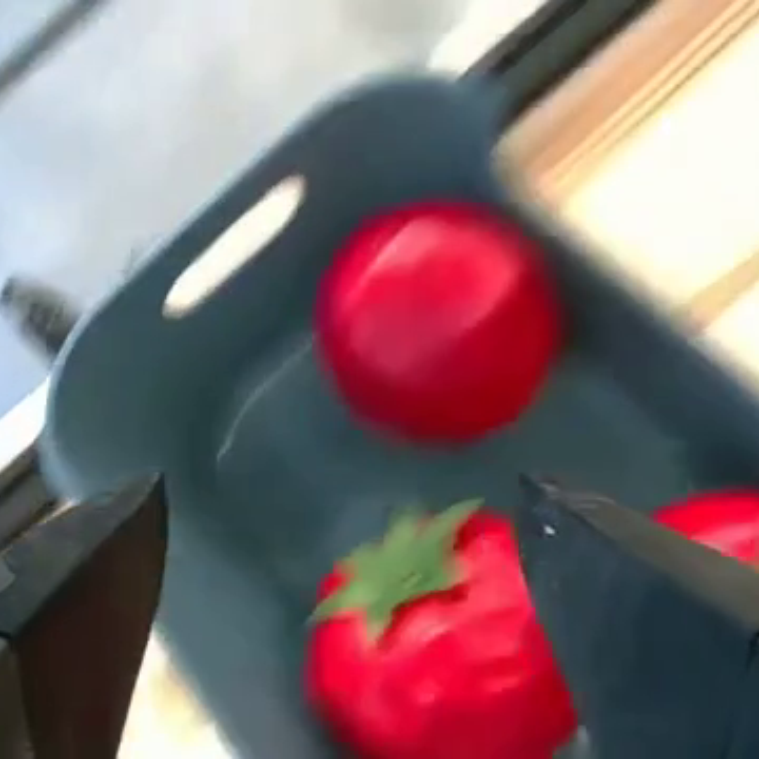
Distance from the fingertips to the red tomato seen at (734, 519): 10 centimetres.
